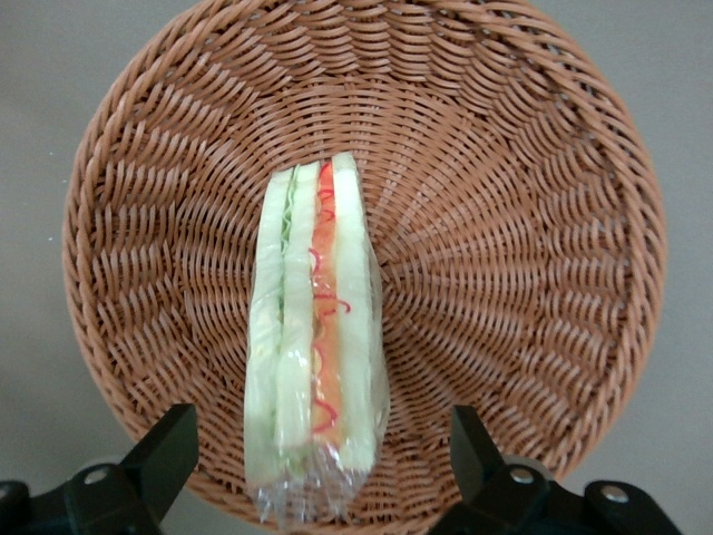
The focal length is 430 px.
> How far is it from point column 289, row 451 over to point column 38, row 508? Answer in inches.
Roughly 2.9 in.
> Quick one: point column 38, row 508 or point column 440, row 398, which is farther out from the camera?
Point column 440, row 398.
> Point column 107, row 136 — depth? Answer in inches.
Roughly 8.0 in.
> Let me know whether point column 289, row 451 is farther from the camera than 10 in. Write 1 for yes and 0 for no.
0
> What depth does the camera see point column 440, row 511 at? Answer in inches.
Roughly 9.5 in.
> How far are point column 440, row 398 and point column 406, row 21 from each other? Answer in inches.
Roughly 8.1 in.
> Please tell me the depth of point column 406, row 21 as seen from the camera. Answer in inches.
Roughly 7.9 in.
